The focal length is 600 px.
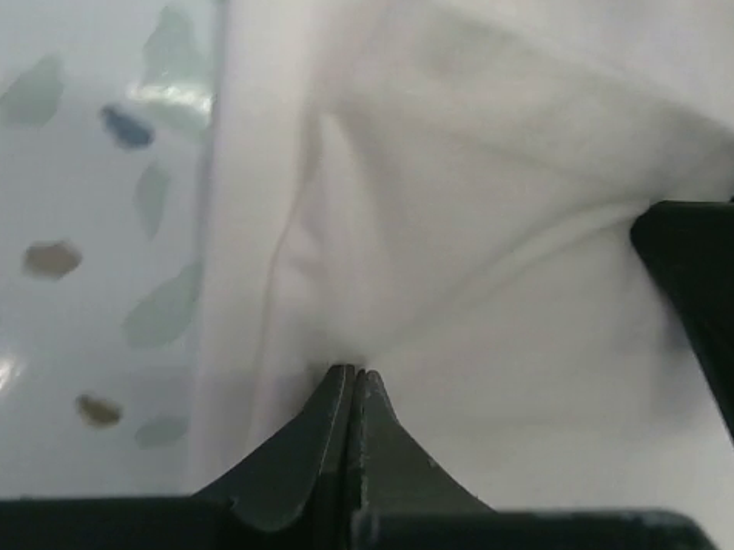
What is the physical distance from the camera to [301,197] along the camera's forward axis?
0.143 meters

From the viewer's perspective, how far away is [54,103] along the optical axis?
12.3cm

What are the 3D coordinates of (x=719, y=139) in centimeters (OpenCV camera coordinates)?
(10.8, -4.2, 18.0)

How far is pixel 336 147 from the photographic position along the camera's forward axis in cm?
14.2

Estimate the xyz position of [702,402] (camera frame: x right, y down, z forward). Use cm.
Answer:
(11.2, 4.3, 19.6)

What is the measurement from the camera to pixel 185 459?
0.476 ft

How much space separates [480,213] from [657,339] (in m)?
0.077

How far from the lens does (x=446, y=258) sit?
0.153 meters

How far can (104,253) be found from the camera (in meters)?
0.131

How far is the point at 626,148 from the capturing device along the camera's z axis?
16.7cm

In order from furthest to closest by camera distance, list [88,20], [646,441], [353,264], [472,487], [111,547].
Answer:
[646,441]
[472,487]
[353,264]
[88,20]
[111,547]

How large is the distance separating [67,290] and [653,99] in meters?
0.160

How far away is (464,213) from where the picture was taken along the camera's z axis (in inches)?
6.03

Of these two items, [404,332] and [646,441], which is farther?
[646,441]

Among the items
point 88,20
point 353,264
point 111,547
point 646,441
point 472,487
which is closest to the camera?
point 111,547

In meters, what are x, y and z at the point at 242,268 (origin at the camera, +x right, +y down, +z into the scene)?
(-0.029, -0.001, 0.141)

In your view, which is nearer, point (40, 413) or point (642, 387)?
point (40, 413)

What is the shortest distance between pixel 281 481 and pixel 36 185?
84 mm

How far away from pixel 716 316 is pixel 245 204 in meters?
0.118

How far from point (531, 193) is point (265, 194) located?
0.069 metres

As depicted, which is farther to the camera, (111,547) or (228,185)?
(228,185)

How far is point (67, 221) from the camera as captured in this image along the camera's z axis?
127mm

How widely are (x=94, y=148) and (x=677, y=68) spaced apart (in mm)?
158
